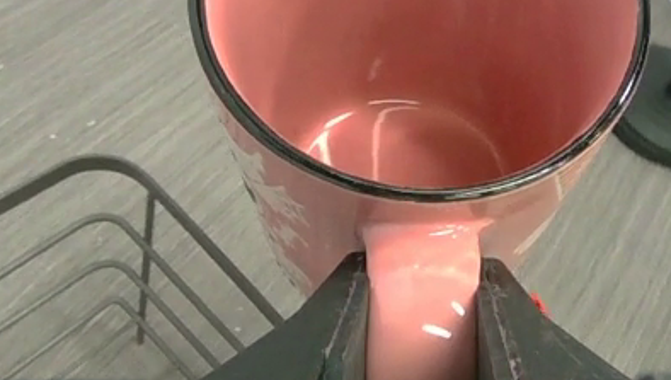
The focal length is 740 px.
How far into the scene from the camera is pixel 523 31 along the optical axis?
0.564ft

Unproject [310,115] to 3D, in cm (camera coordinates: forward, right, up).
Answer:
(19.4, -0.6, 1.9)

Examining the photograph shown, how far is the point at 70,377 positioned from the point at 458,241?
0.952 feet

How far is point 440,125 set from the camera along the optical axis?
200 millimetres

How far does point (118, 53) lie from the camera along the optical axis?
47.0cm

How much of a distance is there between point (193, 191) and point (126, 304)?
0.075 metres

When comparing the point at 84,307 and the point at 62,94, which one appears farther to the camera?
the point at 62,94

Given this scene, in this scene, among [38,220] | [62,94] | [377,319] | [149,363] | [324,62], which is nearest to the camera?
[377,319]

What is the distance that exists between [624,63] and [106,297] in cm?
31.5

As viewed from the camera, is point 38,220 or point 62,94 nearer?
point 38,220

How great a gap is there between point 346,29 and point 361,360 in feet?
0.335

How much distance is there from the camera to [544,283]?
1.419 feet

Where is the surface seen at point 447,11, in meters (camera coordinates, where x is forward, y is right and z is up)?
(0.181, 0.028, 0.045)

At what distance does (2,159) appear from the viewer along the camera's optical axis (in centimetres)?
42.0

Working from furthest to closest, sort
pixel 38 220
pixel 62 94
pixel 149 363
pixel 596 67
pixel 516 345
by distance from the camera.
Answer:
pixel 62 94 > pixel 38 220 > pixel 149 363 > pixel 596 67 > pixel 516 345

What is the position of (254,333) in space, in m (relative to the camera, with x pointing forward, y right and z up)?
(0.390, -0.040, -0.074)

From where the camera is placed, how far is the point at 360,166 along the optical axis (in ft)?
0.639

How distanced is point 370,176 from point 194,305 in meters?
0.223

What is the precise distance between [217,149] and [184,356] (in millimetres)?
126

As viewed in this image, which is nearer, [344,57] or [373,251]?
[373,251]

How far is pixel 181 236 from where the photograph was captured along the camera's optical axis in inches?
16.26

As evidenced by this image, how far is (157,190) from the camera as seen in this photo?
0.298m

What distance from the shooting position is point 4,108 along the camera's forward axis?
43.7 cm
